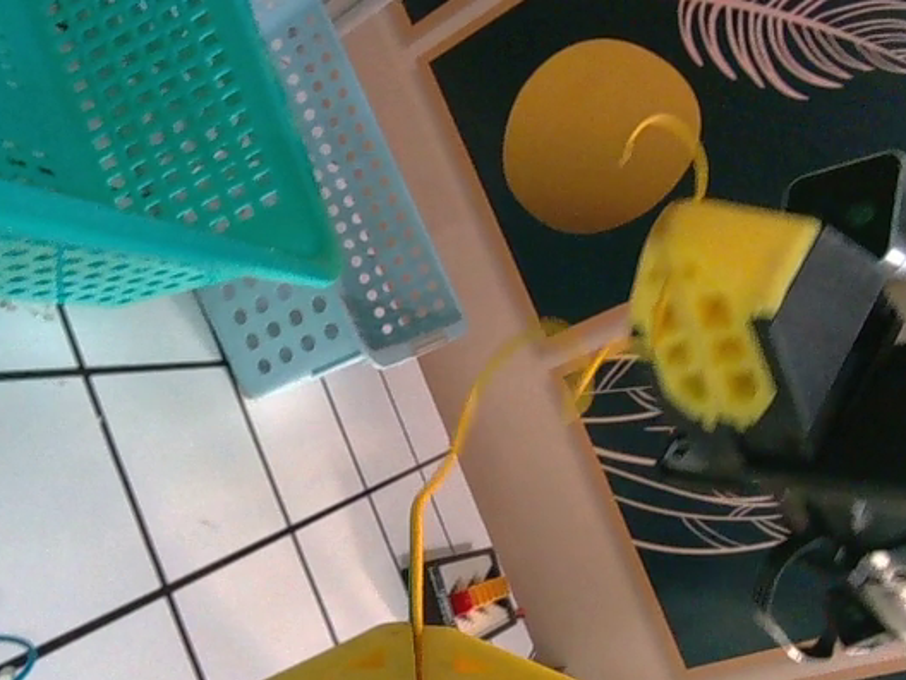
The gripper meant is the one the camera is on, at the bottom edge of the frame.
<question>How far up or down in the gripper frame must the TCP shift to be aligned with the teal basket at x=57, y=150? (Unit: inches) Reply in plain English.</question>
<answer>In the eye-in-hand camera, the up/down gap between the gripper's aim and the teal basket at x=57, y=150 is 1.7 inches up.</answer>
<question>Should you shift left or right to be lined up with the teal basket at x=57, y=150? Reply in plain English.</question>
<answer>Relative to the gripper, the teal basket at x=57, y=150 is on the left.</answer>
